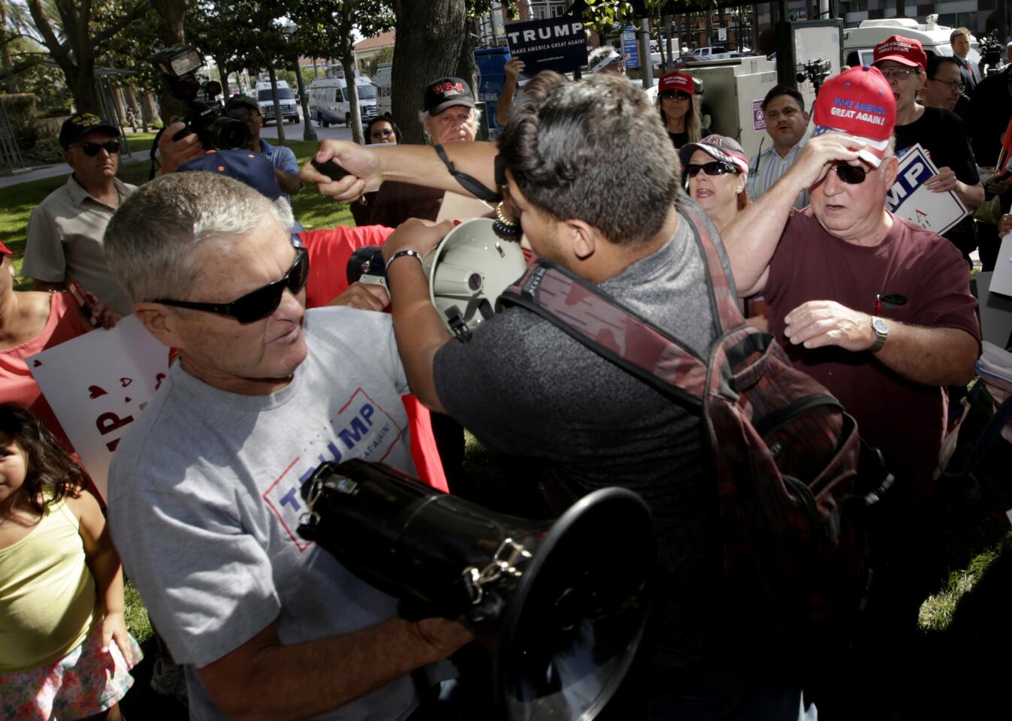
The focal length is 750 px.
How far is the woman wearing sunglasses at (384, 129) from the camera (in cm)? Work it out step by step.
Edges: (364, 132), (399, 132)
Real span ≈ 31.6 cm
Apparent span = 399 - 364 = 35 px
Depth = focal length · real span / apparent span = 750 · 31.6 / 35 = 677.1 cm
